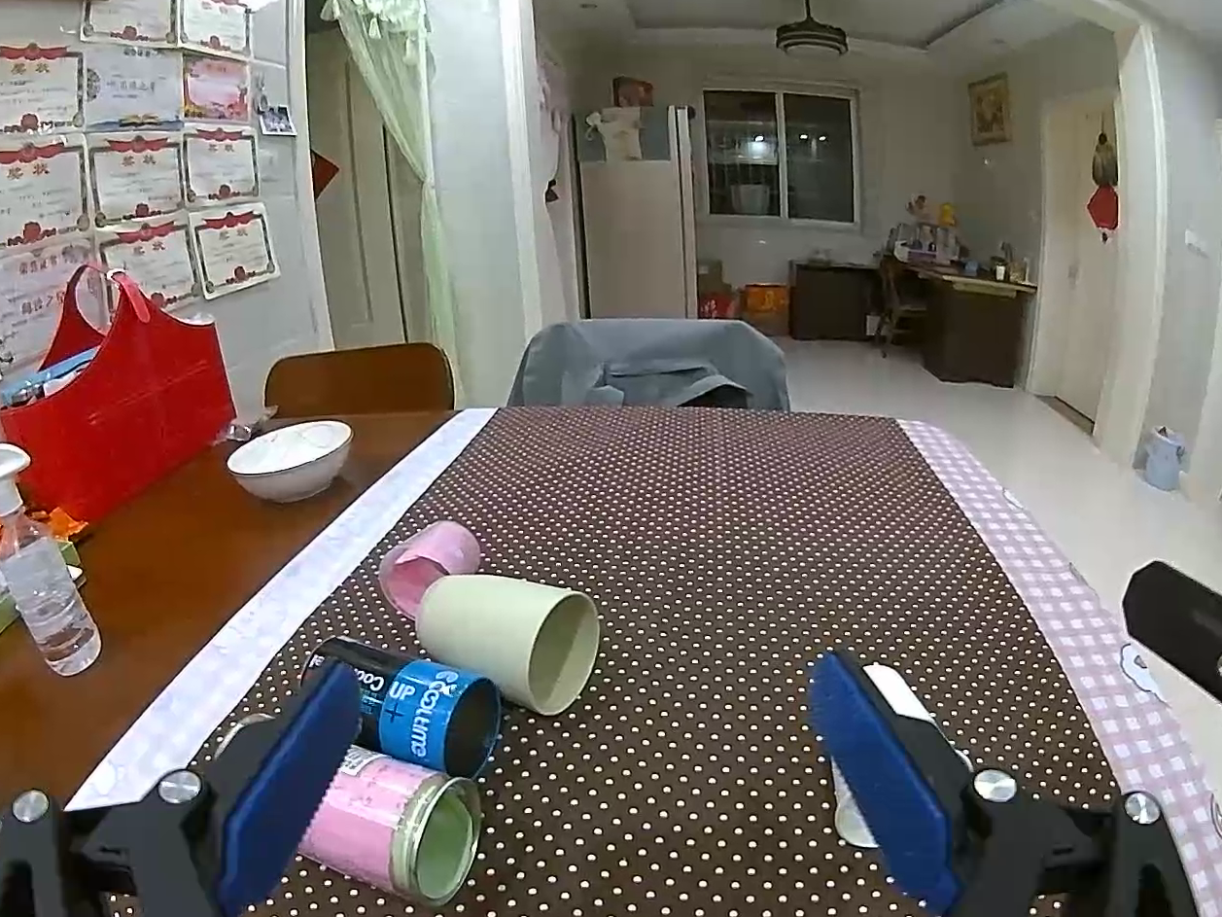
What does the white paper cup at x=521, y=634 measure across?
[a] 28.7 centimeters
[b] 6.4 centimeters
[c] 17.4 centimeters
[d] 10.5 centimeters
b
